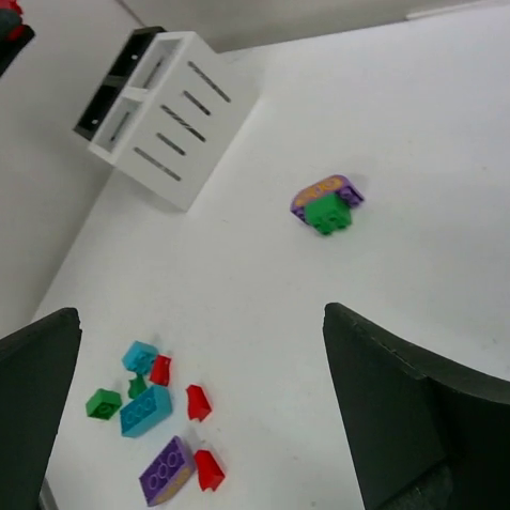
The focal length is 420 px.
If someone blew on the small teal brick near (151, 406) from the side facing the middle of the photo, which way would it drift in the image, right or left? Left
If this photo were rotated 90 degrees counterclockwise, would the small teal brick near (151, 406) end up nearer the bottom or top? Bottom
